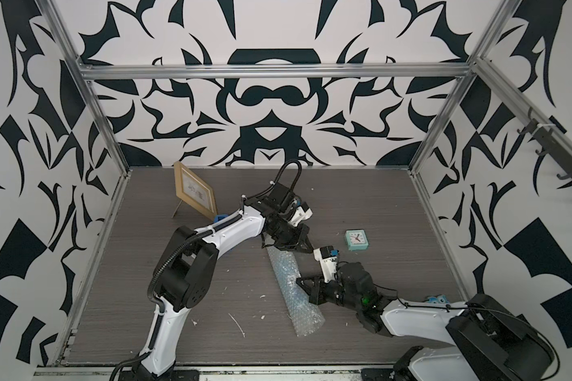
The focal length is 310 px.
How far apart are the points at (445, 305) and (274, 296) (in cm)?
47.4
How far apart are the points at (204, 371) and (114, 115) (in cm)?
87.4
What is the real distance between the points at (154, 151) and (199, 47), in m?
0.460
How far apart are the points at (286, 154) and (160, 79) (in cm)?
53.9
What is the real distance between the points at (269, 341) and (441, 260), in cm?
61.8
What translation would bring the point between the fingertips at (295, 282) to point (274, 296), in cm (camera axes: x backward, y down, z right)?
-3.2, 5.0, -5.6
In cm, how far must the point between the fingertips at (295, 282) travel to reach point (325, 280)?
11.2
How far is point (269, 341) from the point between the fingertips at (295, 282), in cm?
17.1
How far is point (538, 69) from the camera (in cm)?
73.2
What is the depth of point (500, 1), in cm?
80.7
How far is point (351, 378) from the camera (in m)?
0.770
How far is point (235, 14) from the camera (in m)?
0.833
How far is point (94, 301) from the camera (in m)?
0.908
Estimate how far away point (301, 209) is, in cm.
86.9
